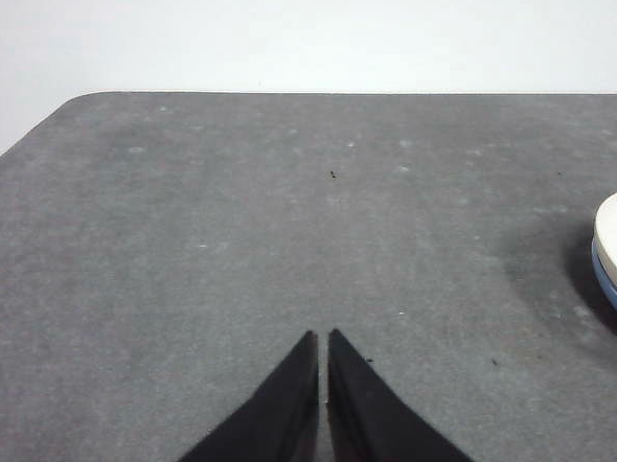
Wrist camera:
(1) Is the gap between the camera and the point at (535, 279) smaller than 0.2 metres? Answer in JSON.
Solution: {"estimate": false}
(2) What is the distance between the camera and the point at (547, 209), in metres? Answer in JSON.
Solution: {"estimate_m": 0.427}
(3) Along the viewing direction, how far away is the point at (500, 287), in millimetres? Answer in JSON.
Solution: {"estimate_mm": 330}
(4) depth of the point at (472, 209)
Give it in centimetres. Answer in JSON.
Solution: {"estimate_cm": 42.5}
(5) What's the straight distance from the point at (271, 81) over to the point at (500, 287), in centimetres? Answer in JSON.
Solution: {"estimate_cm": 48.6}
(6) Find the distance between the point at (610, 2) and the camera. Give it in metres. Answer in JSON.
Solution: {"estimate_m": 0.666}
